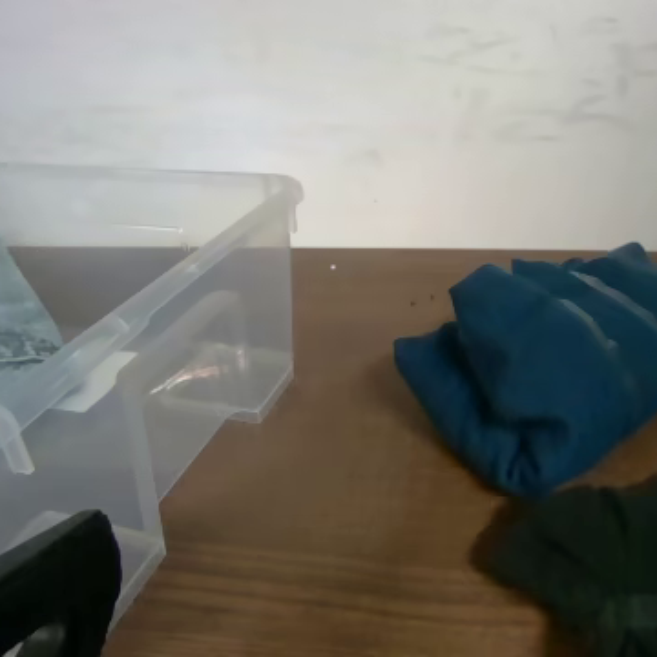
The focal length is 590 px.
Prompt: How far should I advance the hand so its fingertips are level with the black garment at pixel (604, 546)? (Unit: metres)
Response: Estimated 0.122 metres.

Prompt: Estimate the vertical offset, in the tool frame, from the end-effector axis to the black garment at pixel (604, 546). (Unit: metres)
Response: It's 0.122 metres down.

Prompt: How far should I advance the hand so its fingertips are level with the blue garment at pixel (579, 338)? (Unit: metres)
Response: Estimated 0.204 metres.

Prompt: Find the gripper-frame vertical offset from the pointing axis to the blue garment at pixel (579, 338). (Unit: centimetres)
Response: The gripper should go 6.1 centimetres down.

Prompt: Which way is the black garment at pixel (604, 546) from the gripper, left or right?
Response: I'd say right.

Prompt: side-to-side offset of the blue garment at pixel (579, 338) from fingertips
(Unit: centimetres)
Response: Maybe 9.2 centimetres right.

